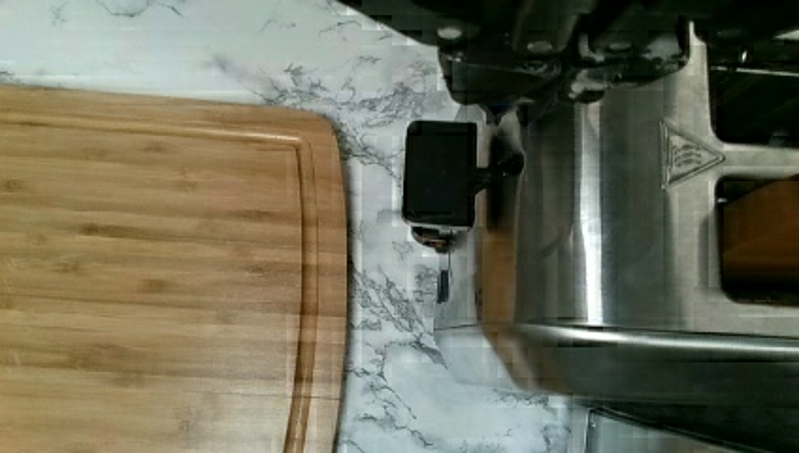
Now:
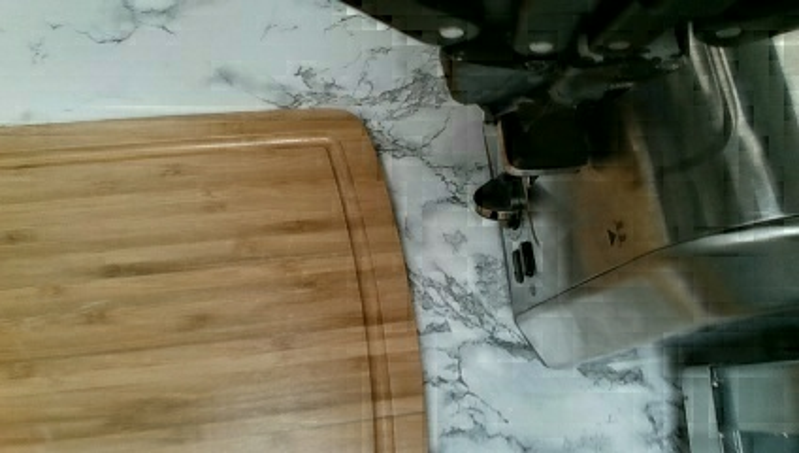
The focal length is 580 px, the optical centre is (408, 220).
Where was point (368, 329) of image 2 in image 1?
[303, 318]
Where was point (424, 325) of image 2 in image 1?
[359, 321]
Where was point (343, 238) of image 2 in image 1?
[296, 233]
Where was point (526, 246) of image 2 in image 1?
[444, 274]
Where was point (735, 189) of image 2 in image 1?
[567, 285]
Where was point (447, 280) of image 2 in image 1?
[387, 284]
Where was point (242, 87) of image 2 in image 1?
[234, 75]
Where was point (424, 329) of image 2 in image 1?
[358, 324]
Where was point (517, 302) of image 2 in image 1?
[436, 319]
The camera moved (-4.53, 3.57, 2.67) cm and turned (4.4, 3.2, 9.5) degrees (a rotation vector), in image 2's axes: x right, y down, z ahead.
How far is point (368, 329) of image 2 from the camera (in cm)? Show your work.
In image 1: (303, 318)
Lens distortion: small
Without the rotation = (303, 318) rotated by (-4.4, -3.2, -9.5) degrees = (289, 385)
Parallax in x = 289 - 368 = -79 px
Pixels from centre = 289 - 408 = -119 px
Depth = (focal length * move right - pixels from centre * move ahead) / parallax = (580 * (-4.53) - (-119) * 2.67) / (-79) = (-2627.4 - (-317.73)) / (-79) = -2309.67 / (-79) = 29.2 cm
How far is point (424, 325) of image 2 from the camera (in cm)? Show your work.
In image 1: (359, 321)
Lens distortion: small
Without the rotation = (359, 321) rotated by (-4.4, -3.2, -9.5) degrees = (347, 378)
Parallax in x = 347 - 424 = -77 px
Pixels from centre = 347 - 408 = -61 px
Depth = (focal length * move right - pixels from centre * move ahead) / parallax = (580 * (-4.53) - (-61) * 2.67) / (-77) = (-2627.4 - (-162.87)) / (-77) = -2464.53 / (-77) = 32.0 cm
